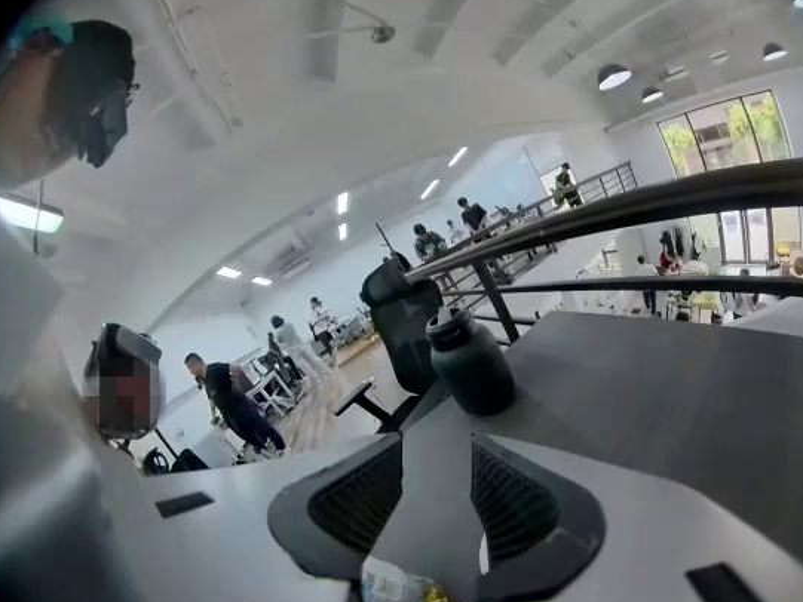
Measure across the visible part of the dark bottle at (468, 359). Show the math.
Actual size ≈ 12.0 cm
Endpoints: (440, 377), (497, 343)
Apparent size = √((497 - 440)² + (377 - 343)²) = 66 px
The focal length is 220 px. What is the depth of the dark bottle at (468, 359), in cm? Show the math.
Distance = focal length · actual size / apparent size = 220 · 12.0 / 66 = 40.0 cm
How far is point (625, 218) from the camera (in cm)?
34.7
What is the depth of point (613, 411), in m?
0.272
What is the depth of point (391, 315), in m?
1.059
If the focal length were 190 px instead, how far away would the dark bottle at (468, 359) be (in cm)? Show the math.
Distance = focal length · actual size / apparent size = 190 · 12.0 / 66 = 34.5 cm
